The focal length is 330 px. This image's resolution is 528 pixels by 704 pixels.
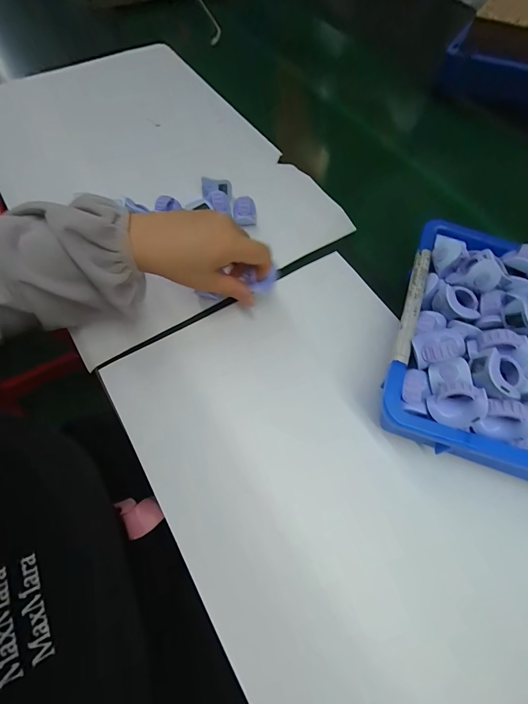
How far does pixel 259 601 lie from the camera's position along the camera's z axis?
39.6 cm

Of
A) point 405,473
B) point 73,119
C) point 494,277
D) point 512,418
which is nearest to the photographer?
point 512,418

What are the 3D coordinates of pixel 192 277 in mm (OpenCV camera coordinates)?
(-67, -69, 305)

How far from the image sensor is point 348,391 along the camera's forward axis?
41.1 centimetres

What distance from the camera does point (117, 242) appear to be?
0.862ft

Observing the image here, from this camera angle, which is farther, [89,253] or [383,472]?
[383,472]

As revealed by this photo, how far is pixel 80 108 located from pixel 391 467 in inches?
39.93

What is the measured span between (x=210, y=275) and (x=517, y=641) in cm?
44.7

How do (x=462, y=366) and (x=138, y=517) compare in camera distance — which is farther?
(x=138, y=517)

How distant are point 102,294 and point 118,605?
0.369m

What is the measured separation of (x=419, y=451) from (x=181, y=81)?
2.778ft

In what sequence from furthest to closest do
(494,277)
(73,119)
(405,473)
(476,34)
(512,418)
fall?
(73,119), (476,34), (405,473), (494,277), (512,418)

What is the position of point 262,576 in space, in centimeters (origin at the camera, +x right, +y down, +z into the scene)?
(-0.1, 28.0, 40.8)

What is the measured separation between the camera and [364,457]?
1.369 ft

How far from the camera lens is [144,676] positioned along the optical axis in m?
0.361

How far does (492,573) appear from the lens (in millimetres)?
338

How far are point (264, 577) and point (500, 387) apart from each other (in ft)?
1.146

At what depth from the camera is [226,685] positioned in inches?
14.06

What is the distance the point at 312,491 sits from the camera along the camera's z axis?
431 millimetres

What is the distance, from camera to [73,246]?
0.258m

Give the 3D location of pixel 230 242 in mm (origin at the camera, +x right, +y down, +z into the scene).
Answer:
(-30, -97, 291)

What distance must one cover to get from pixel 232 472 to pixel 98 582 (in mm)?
201

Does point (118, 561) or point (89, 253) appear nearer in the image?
point (89, 253)
